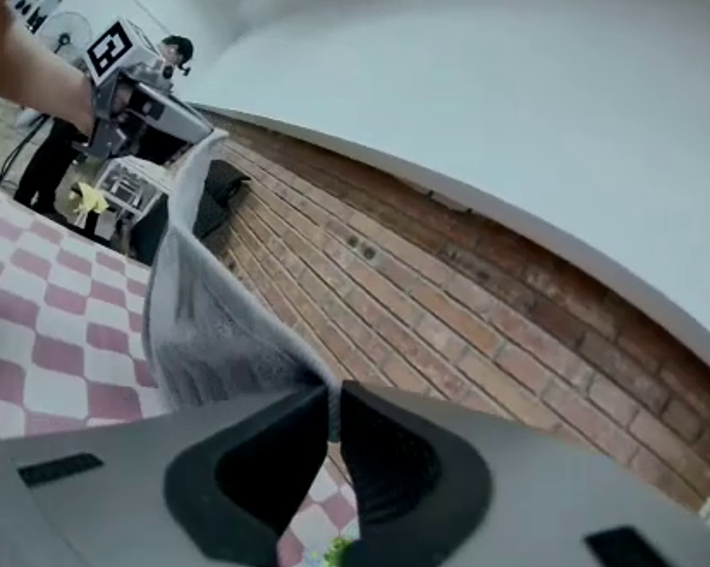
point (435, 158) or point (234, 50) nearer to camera point (435, 158)
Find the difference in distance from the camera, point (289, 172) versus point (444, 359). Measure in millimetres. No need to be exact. approx. 458 millimeters
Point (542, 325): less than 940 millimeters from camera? yep
